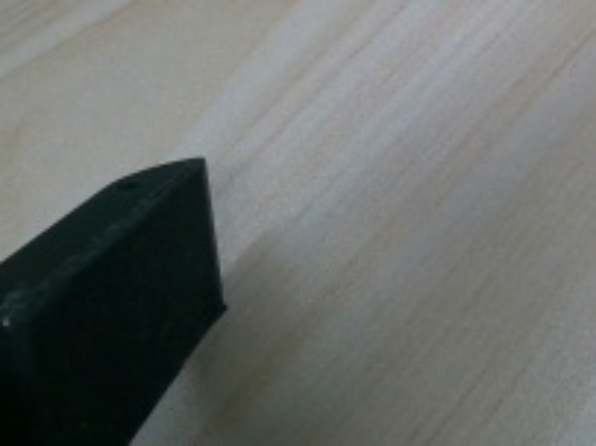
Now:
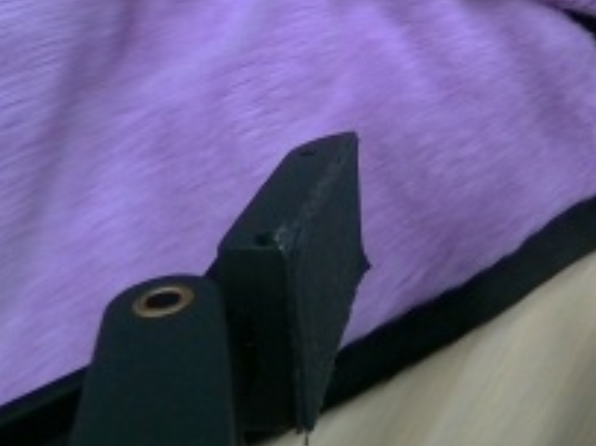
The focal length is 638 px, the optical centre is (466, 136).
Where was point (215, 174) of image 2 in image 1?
out of view
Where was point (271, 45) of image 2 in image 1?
out of view
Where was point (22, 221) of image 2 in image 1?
out of view
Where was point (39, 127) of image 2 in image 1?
out of view
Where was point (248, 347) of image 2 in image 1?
on the gripper
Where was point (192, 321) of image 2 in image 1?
on the gripper
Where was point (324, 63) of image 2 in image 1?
out of view
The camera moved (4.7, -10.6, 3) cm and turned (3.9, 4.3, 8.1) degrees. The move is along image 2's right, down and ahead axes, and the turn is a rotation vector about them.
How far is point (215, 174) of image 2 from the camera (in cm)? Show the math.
Same point in image 1: out of view, so can't triangulate
Depth: about 14.2 cm
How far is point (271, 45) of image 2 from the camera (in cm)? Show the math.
Same point in image 1: out of view, so can't triangulate
Depth: about 16.0 cm
